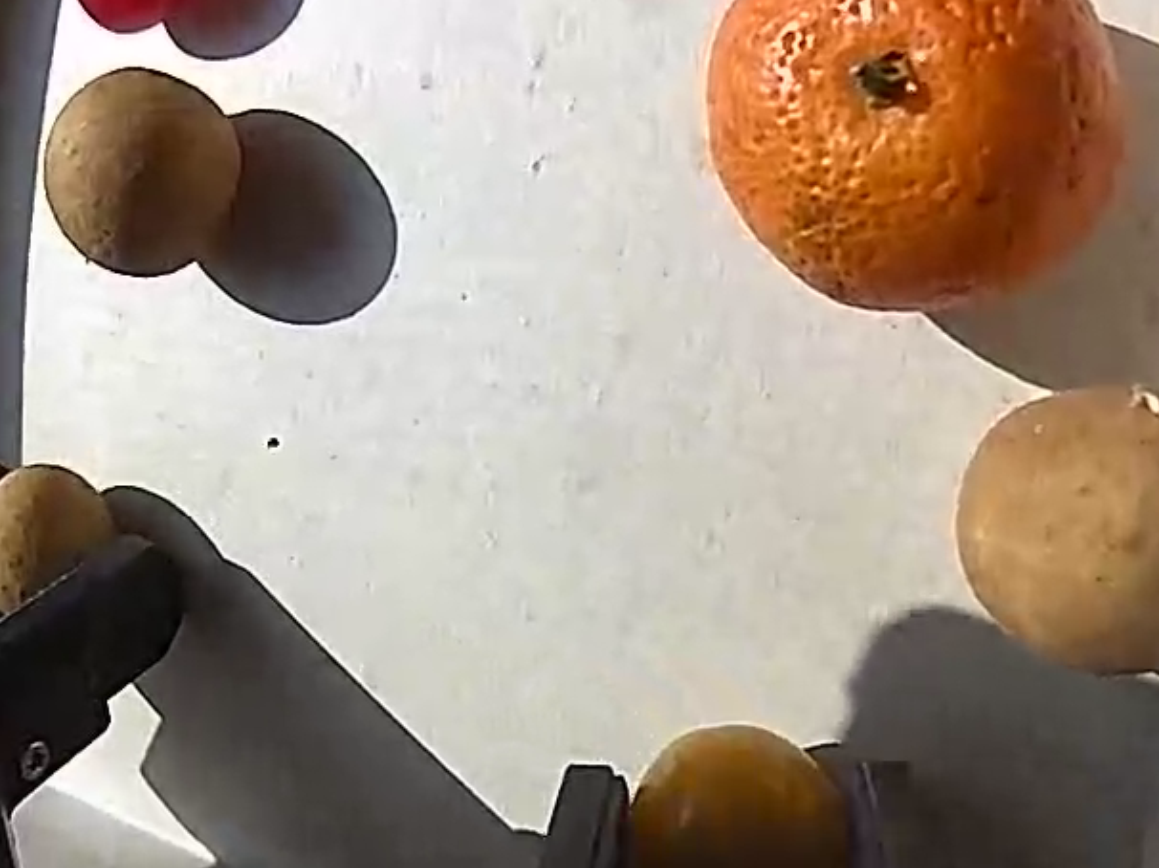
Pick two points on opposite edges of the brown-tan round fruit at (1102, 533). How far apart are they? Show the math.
Physical size ≈ 2.4 cm
Endpoints: (1102, 390), (1102, 672)
Size in the image = 672 − 390 = 282 px
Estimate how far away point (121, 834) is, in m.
0.161
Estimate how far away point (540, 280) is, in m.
0.129
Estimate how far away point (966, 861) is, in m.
0.125
